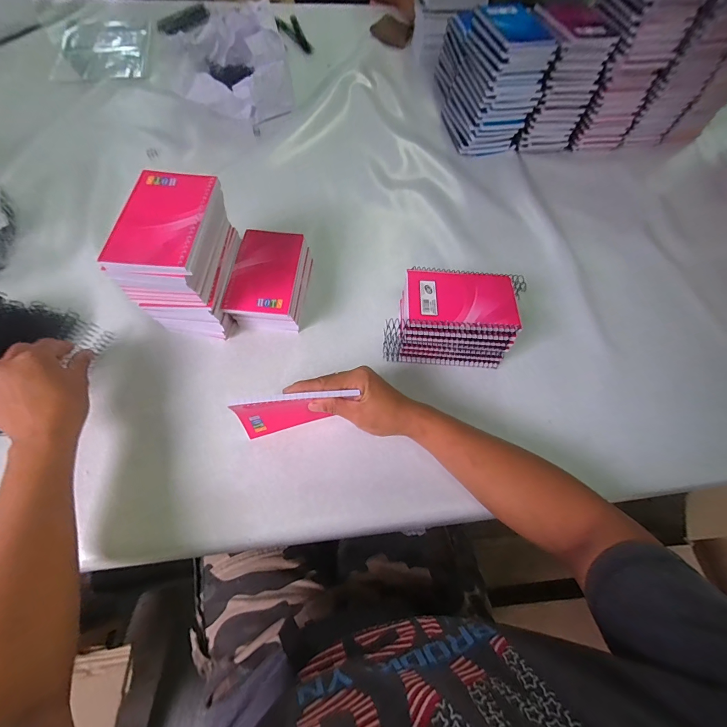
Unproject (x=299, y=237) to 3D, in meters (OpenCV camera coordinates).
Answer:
(-0.087, -0.172, 0.466)

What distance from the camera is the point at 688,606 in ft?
0.75

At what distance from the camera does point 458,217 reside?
58.8 centimetres

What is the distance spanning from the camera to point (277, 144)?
2.141 feet

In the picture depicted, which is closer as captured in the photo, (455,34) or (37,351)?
(37,351)

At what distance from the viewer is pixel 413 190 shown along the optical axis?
61.7cm

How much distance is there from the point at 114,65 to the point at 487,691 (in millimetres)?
1161

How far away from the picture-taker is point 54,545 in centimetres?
27.3

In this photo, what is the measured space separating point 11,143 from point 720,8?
1185mm

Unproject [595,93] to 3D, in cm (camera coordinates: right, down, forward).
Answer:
(39.7, -46.1, 58.3)

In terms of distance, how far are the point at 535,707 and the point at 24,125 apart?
1.10 meters

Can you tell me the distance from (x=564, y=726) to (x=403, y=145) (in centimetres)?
78.1

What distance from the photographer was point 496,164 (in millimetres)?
628

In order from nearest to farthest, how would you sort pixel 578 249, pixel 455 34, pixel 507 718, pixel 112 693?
pixel 507 718 < pixel 112 693 < pixel 578 249 < pixel 455 34

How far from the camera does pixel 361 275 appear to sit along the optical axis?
1.745 feet

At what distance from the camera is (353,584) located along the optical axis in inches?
17.09

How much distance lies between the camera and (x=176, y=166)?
608 mm

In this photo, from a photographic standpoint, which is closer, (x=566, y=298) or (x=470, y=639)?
(x=470, y=639)

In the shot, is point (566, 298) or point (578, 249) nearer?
point (566, 298)

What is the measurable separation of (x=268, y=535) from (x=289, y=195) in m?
0.55

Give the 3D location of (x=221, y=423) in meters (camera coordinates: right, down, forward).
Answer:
(-0.167, 0.071, 0.400)

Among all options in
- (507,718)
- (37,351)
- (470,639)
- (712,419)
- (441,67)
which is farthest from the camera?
(441,67)

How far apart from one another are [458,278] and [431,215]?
23.2 centimetres
